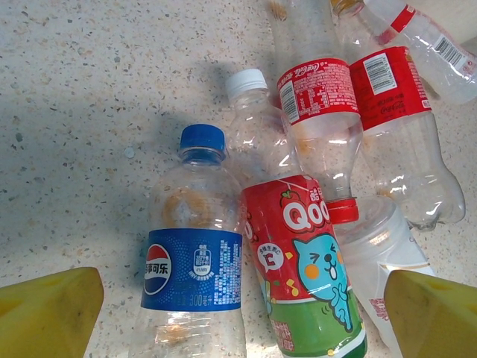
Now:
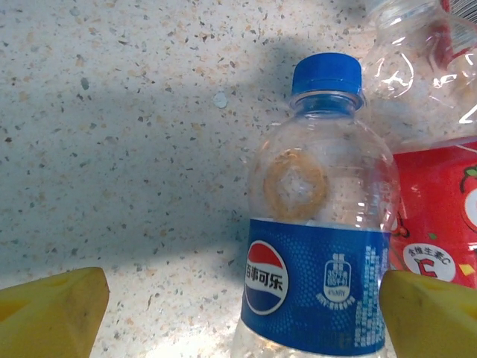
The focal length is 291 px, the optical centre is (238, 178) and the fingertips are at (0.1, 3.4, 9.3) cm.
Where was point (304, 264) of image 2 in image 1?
[181, 253]
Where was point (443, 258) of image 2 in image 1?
[276, 250]
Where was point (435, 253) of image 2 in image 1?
[272, 248]
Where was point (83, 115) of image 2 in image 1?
[15, 160]
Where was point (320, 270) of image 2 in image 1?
[191, 255]
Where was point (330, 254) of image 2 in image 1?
[197, 245]
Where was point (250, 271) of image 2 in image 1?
[147, 268]
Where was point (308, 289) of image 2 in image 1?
[183, 269]
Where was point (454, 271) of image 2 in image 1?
[283, 257]
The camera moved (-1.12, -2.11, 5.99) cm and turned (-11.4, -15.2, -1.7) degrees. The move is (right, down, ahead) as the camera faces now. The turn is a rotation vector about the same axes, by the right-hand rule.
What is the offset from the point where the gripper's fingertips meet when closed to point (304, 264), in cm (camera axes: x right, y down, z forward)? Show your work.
In image 1: (181, 253)
Lens distortion: small
With the camera's turn undone = (181, 253) rotated by (11.4, 15.2, 1.7) degrees = (258, 192)
Shift in y = 192 - 264 = -72 px
Pixels from centre = 192 - 178 = 14 px
Depth = (focal length × move down - pixels from centre × move ahead) / shift = (291 × (-2.11) - 14 × 5.99) / (-72) = (-614.01 - 83.86) / (-72) = -697.87 / (-72) = 9.7 cm
Right of the camera = (x - centre x) × depth / focal length = (304 - 238) × 9.7 / 291 = 2.2 cm
Down from the camera = (y - centre y) × depth / focal length = (264 - 178) × 9.7 / 291 = 2.9 cm
From the fingertips = (right, down, depth) - fingertips = (2.2, 2.9, 9.7) - (0.1, 3.4, 9.3) = (2.1, -0.5, 0.4) cm
Is that point where the fingertips would close? maybe
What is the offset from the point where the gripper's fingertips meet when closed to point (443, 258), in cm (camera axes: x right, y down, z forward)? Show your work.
In image 1: (276, 250)
Lens distortion: small
With the camera's turn undone = (276, 250) rotated by (11.4, 15.2, 1.7) degrees = (356, 196)
Shift in x = 356 - 443 = -87 px
Pixels from centre = 356 - 238 = 118 px
Depth = (focal length × move right - pixels from centre × move ahead) / shift = (291 × (-1.12) - 118 × 5.99) / (-87) = (-325.92 - 706.82) / (-87) = -1032.74 / (-87) = 11.9 cm
Right of the camera = (x - centre x) × depth / focal length = (443 - 238) × 11.9 / 291 = 8.4 cm
Down from the camera = (y - centre y) × depth / focal length = (258 - 178) × 11.9 / 291 = 3.3 cm
From the fingertips = (right, down, depth) - fingertips = (8.4, 3.3, 11.9) - (0.1, 3.4, 9.3) = (8.3, -0.1, 2.6) cm
Is that point where the fingertips would close? no
